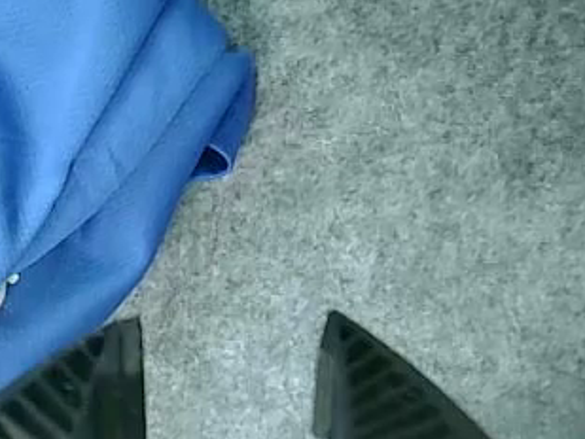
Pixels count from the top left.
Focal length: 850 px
Where along the depth axis is the grey table at <536, 27>, counting from the camera? Answer: That's 22.6 cm.
If I'm looking through this camera, how far away is the spot at <216, 44>? Answer: Somewhere near 20.1 cm.
farther from camera: the spot at <108, 14> or the spot at <447, 195>? Answer: the spot at <447, 195>
How far is the spot at <485, 135> to the grey table at <536, 27>? Answer: The distance is about 3.0 cm.
How far back from the lens is the spot at <485, 135>? Answer: It's roughly 23.1 cm from the lens.
Report the depth value at the spot at <303, 70>. Answer: About 22.7 cm from the camera.
